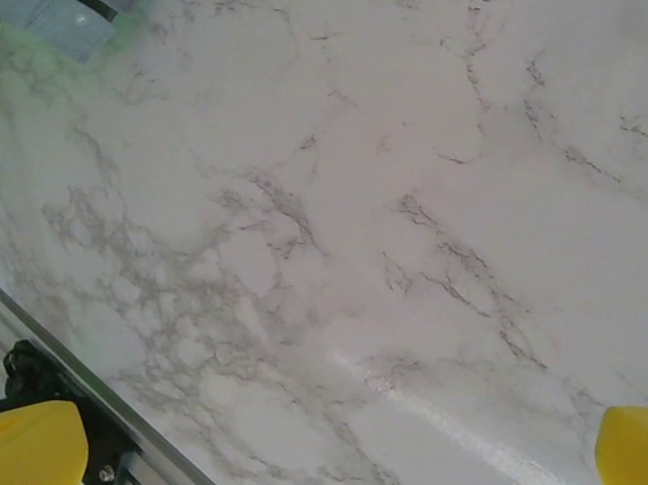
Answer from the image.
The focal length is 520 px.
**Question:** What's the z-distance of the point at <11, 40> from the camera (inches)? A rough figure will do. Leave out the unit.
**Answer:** 23

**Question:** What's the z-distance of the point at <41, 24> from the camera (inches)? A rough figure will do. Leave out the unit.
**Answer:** 17

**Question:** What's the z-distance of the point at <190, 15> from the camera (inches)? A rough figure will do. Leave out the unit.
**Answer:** 16

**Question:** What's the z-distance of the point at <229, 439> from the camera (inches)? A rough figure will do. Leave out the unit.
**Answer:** 16

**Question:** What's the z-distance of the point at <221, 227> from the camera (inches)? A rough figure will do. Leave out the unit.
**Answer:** 16

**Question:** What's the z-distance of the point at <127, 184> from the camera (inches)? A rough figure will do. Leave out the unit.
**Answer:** 18

